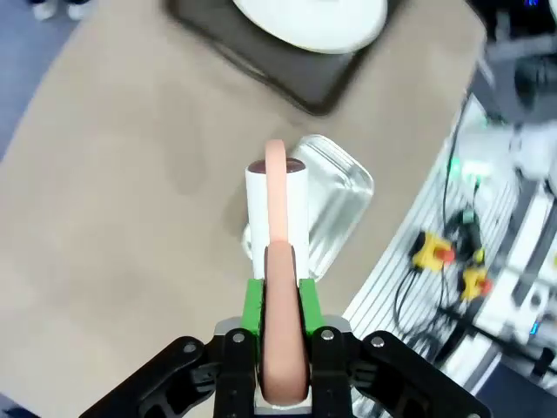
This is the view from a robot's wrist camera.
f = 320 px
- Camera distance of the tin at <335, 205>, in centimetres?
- Around 47.6 cm
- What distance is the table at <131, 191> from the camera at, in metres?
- Around 0.391 m
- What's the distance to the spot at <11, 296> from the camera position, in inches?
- Around 13.8 in
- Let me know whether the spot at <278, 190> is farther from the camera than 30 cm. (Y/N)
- N
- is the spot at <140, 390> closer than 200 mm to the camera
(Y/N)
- Y
